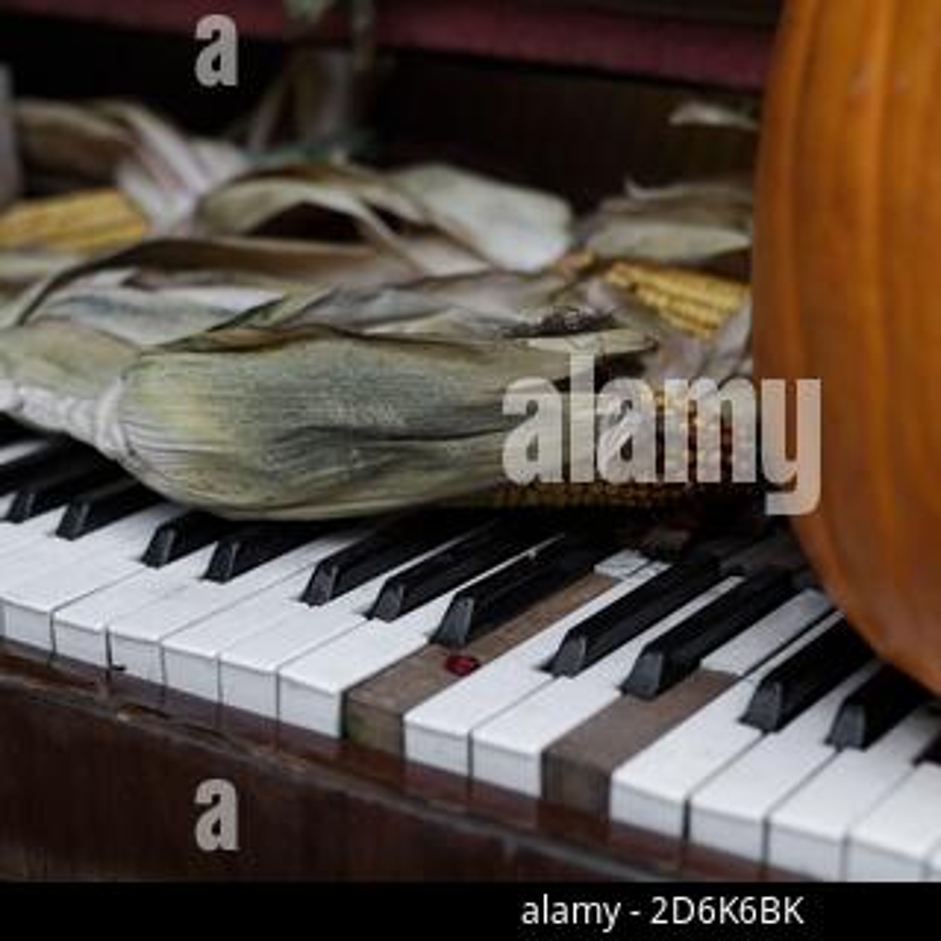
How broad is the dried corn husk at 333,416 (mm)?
60 millimeters
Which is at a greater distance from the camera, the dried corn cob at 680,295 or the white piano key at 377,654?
the dried corn cob
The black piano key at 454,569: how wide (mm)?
12 millimeters
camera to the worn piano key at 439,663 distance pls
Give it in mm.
945 millimeters
